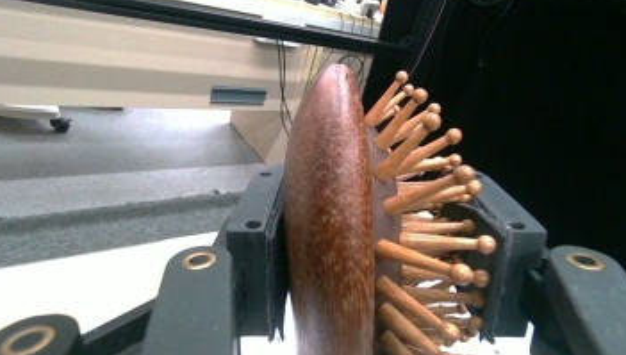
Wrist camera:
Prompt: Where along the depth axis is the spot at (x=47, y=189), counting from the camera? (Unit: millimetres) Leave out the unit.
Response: 1287

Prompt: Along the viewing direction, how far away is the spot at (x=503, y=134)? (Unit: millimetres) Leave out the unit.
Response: 1282

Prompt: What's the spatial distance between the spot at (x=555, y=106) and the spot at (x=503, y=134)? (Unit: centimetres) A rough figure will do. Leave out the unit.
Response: 19

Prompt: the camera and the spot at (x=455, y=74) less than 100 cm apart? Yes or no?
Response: no

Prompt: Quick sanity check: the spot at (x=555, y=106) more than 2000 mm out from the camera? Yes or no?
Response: no

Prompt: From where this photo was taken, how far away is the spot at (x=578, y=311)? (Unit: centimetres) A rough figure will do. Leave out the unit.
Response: 6

